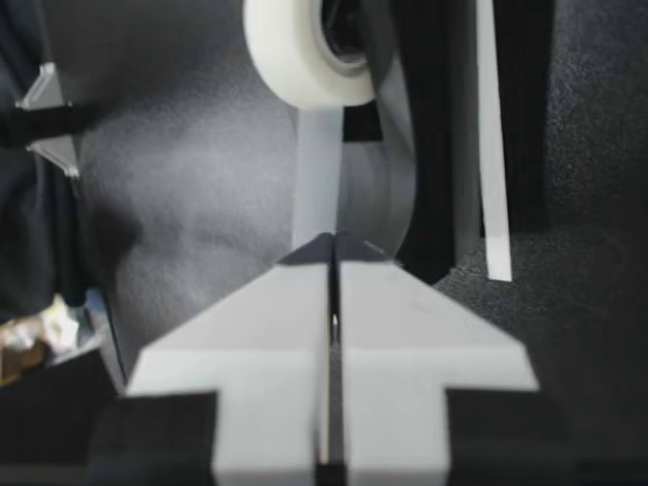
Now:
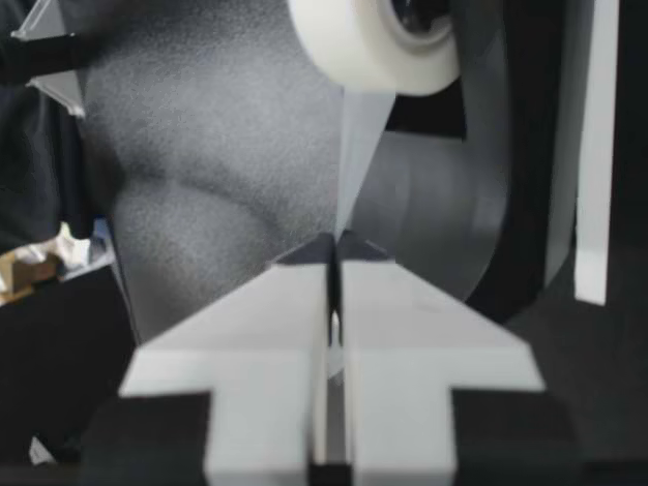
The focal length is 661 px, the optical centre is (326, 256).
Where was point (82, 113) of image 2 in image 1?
[76, 173]
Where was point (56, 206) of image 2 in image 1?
[50, 275]
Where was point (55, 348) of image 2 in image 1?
[42, 433]
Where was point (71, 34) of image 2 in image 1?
[69, 104]
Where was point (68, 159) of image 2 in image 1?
[61, 230]
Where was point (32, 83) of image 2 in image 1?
[32, 147]
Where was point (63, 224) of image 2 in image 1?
[56, 295]
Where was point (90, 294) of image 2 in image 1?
[78, 377]
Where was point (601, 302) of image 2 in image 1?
[509, 279]
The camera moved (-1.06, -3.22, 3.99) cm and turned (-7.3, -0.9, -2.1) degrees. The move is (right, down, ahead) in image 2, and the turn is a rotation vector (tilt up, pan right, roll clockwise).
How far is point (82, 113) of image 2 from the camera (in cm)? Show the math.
Match in image 1: (76, 173)
Lens distortion: small
Corrected for the turn = (76, 173) rotated by (7.3, 0.9, 2.1) degrees = (86, 77)
Disparity in y = 77 - 113 = -36 px
Pixels from centre = 77 - 256 = -179 px
Depth = (focal length * move down - pixels from centre * move ahead) / disparity = (661 * (-3.22) - (-179) * 3.99) / (-36) = (-2128.42 - (-714.21)) / (-36) = -1414.21 / (-36) = 39.3 cm
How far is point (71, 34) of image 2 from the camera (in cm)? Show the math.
Match in image 1: (69, 104)
Lens distortion: small
Corrected for the turn = (69, 104) rotated by (7.3, 0.9, 2.1) degrees = (79, 4)
Disparity in y = 4 - 34 = -30 px
Pixels from centre = 4 - 256 = -252 px
Depth = (focal length * move down - pixels from centre * move ahead) / disparity = (661 * (-3.22) - (-252) * 3.99) / (-30) = (-2128.42 - (-1005.48)) / (-30) = -1122.94 / (-30) = 37.4 cm
